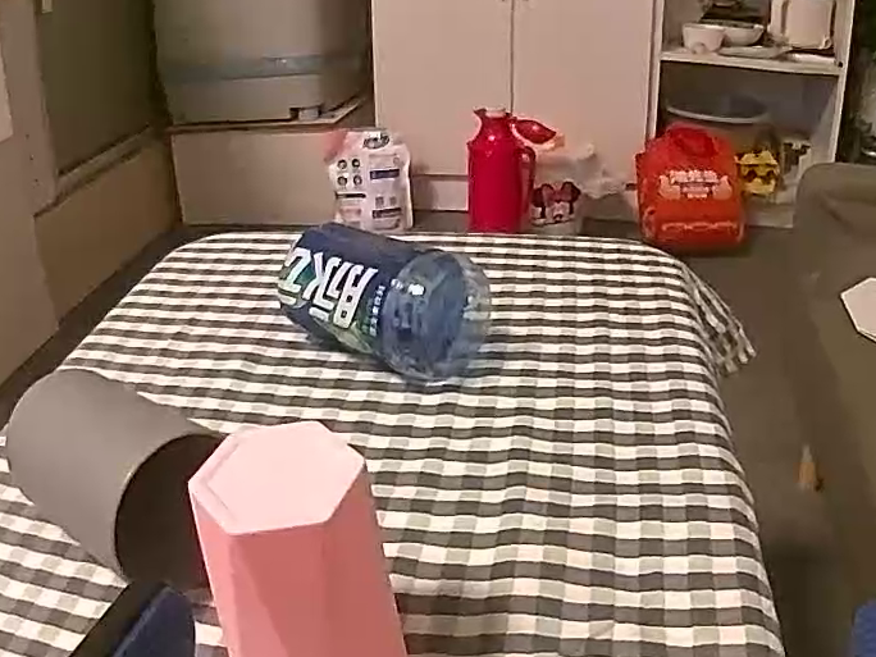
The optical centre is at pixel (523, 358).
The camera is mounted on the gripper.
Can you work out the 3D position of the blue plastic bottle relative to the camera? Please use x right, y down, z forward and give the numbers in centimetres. [-6.5, -2.8, 40.4]
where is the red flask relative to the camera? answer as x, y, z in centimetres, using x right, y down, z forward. [-5.4, -41.3, 161.1]
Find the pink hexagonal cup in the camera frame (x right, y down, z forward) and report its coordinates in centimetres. [-6.9, 4.0, 21.2]
